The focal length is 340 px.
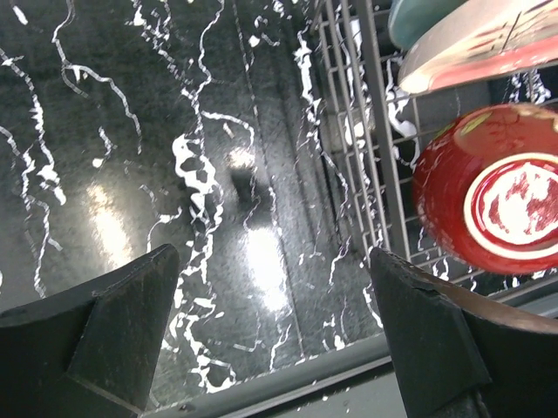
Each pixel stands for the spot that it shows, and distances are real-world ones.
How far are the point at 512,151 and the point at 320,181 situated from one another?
0.416 ft

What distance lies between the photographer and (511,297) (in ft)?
1.087

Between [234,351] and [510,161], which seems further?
[234,351]

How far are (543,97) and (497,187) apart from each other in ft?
0.632

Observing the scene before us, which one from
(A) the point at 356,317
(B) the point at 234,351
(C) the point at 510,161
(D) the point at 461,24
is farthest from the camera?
(A) the point at 356,317

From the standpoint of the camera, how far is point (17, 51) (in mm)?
206

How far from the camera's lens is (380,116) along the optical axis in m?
0.148

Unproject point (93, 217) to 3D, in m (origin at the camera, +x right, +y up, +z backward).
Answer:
(-0.128, -0.003, -0.232)

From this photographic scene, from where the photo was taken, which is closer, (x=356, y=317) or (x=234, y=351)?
(x=234, y=351)

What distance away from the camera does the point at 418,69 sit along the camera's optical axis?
0.576 ft

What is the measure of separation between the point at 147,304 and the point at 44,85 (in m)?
0.183

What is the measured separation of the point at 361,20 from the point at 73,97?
184mm

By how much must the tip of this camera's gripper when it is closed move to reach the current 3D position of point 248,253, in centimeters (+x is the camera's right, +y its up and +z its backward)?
(-2.3, -1.3, -11.3)

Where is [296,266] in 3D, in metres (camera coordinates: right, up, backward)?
(0.013, -0.043, -0.274)

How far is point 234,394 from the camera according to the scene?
0.925 feet

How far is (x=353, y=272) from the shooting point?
11.30 inches

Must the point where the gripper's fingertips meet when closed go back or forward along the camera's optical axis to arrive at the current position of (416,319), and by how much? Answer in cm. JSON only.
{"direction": "back", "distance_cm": 4.7}

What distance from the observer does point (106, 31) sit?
8.50 inches

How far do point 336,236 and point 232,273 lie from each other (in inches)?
3.47

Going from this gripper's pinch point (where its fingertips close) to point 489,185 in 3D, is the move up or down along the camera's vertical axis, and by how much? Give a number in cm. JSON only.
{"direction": "up", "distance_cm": 3.4}

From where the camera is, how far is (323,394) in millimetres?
301

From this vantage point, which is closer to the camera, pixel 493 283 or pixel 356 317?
pixel 356 317

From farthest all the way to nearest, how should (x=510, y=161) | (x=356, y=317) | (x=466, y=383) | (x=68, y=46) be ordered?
(x=356, y=317)
(x=68, y=46)
(x=510, y=161)
(x=466, y=383)

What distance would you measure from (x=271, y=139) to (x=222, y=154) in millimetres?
38

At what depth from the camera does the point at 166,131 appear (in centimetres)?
23.4

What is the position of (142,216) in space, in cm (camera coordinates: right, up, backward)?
(-9.7, -0.3, -23.9)

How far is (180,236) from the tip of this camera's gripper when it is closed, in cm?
12.1
